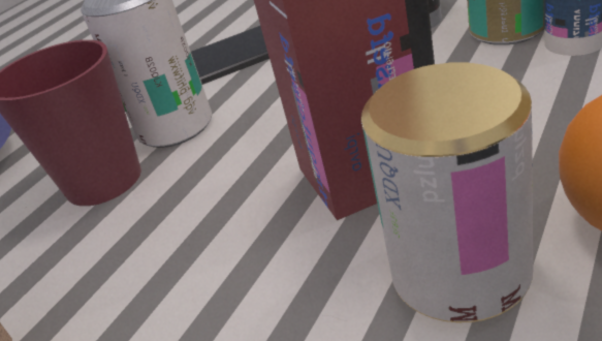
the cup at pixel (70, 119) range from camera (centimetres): 42.2
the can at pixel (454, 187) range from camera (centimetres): 25.8
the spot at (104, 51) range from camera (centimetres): 44.1
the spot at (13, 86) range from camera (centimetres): 46.1
